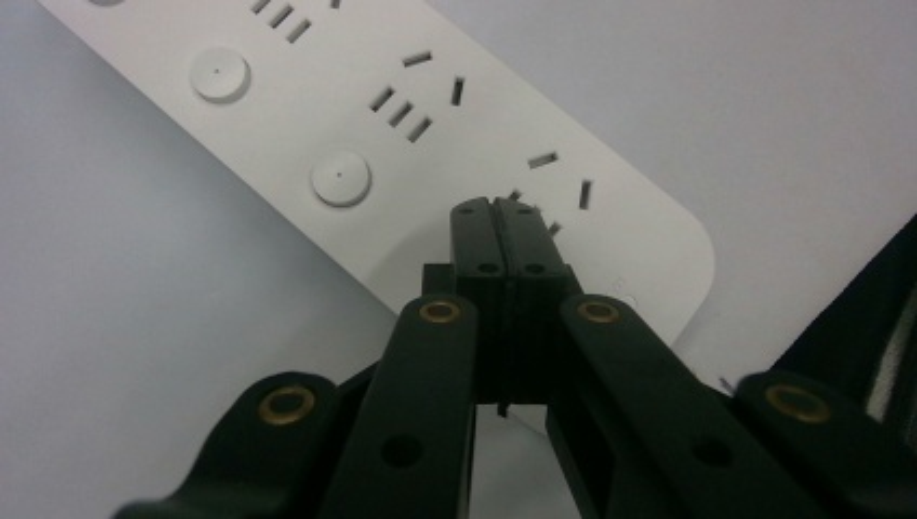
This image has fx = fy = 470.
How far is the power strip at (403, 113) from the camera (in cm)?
12.3
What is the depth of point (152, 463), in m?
0.137
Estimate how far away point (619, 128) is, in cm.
15.3
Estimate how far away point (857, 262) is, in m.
0.147
